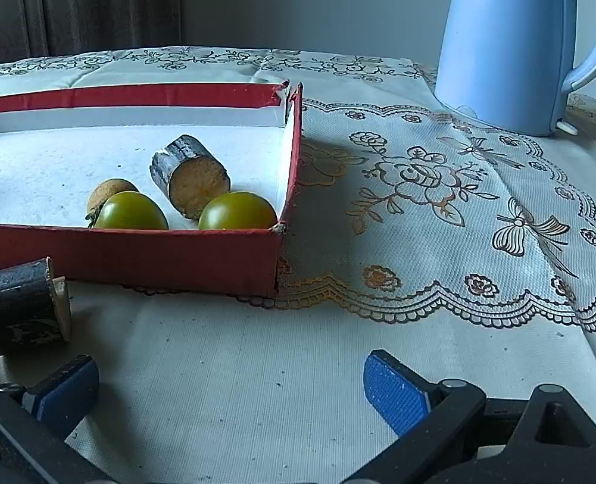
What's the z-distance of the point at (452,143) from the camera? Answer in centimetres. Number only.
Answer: 35.7
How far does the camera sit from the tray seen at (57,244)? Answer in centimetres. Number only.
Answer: 16.6
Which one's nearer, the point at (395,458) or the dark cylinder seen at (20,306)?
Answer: point at (395,458)
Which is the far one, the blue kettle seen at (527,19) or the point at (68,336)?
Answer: blue kettle seen at (527,19)
